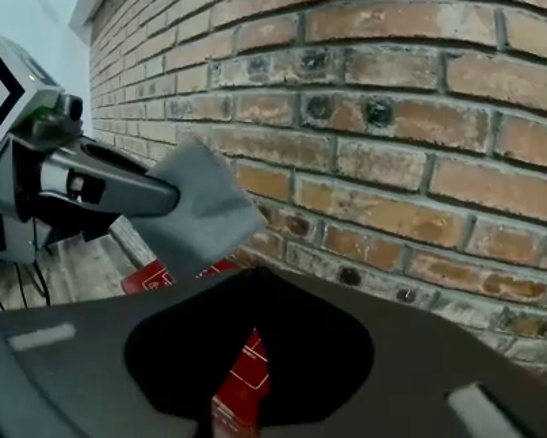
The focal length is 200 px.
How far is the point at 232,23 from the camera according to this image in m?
0.243

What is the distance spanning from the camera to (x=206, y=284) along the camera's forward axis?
0.279 ft

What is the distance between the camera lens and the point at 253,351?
306 millimetres

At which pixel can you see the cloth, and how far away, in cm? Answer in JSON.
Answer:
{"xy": [201, 202], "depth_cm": 17.0}

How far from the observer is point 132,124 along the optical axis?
0.551 m

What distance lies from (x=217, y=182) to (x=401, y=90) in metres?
0.226

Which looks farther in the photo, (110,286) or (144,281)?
(110,286)

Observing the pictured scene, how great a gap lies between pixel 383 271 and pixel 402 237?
6.1 centimetres

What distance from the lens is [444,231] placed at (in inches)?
8.65

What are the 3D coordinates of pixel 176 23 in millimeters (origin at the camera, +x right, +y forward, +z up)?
(-220, 300, 434)

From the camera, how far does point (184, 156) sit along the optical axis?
0.525 ft

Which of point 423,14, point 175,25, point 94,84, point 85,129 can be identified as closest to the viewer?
point 423,14

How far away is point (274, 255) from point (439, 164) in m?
0.299

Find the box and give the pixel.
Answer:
(238, 373)

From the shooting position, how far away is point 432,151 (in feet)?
0.636

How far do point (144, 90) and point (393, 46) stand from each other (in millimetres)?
622

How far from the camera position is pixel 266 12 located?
0.209 meters

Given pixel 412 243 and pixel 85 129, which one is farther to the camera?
pixel 85 129

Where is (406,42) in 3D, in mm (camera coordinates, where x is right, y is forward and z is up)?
(157, 153, 185)
